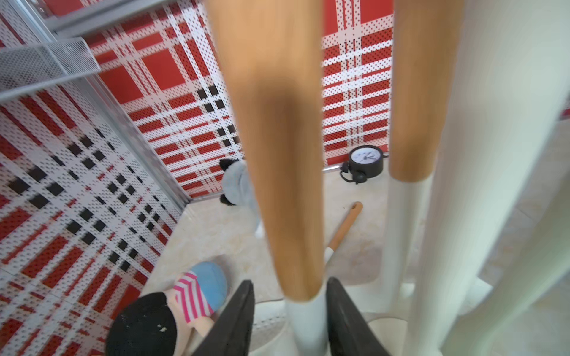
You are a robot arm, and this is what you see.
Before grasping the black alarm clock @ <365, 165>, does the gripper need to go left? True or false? False.
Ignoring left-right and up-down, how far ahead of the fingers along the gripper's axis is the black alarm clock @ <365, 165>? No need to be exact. Around 39 centimeters forward.
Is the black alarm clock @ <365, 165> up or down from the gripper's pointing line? It's down in the gripper's frame.
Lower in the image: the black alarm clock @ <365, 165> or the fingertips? In the image, the fingertips appear lower than the black alarm clock @ <365, 165>.
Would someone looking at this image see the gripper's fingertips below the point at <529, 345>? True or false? False.
